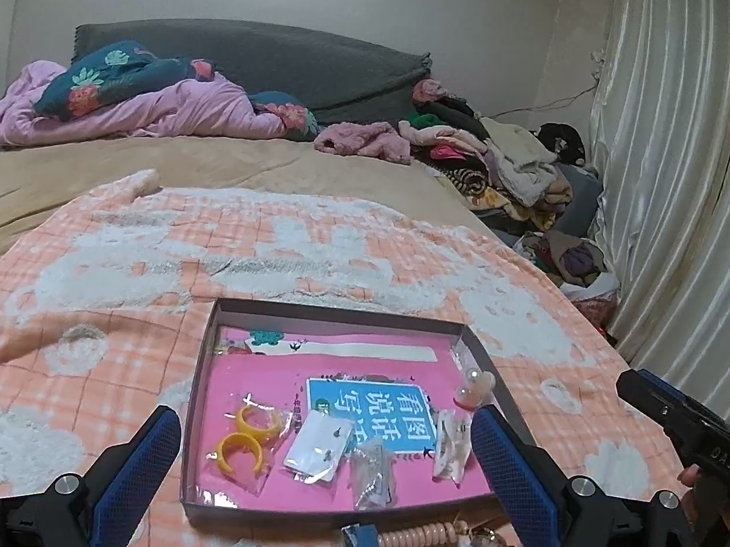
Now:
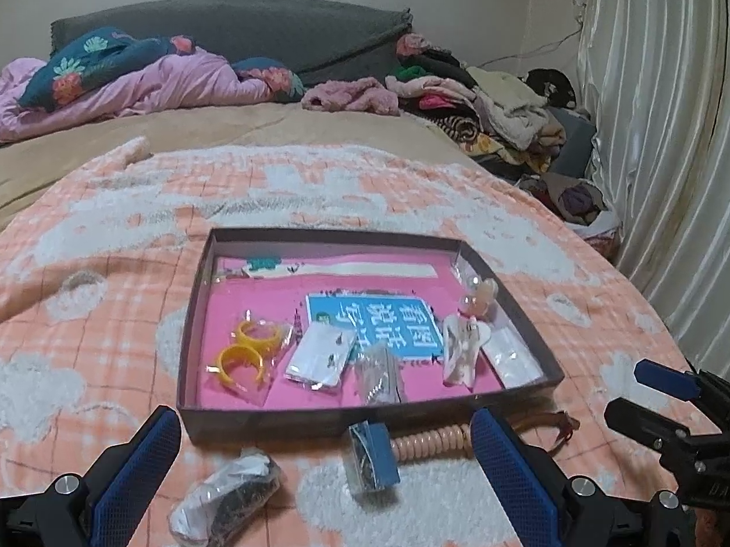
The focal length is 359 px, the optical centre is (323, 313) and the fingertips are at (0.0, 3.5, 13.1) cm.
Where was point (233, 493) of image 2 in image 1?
out of view
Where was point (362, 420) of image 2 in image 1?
[353, 523]
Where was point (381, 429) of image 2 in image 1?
[371, 531]
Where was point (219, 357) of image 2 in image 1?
[220, 445]
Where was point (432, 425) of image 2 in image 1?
[417, 523]
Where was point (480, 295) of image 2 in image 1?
[477, 388]
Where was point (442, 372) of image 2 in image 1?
[433, 467]
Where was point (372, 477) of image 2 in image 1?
out of view
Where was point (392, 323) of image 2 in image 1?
[389, 414]
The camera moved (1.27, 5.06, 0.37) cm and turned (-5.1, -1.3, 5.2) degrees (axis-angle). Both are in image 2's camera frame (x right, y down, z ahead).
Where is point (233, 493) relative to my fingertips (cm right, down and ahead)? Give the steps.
Same point in image 1: out of view, so can't triangulate
Estimated depth ≈ 17.9 cm
Right of the camera ≈ -5.0 cm
Down from the camera ≈ 10.1 cm
From the fingertips = (right, down, depth) - fingertips = (-5.0, 10.1, 17.9) - (0.0, 3.5, 13.1) = (-5.0, 6.6, 4.8) cm
Between the fingers? no
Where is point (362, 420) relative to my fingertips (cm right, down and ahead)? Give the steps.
Same point in image 1: (353, 523)
Lens distortion: too large to triangulate
Estimated depth ≈ 22.6 cm
Right of the camera ≈ 2.5 cm
Down from the camera ≈ 7.0 cm
From the fingertips = (right, down, depth) - fingertips = (2.5, 7.0, 22.6) - (0.0, 3.5, 13.1) = (2.5, 3.5, 9.5) cm
Between the fingers? no
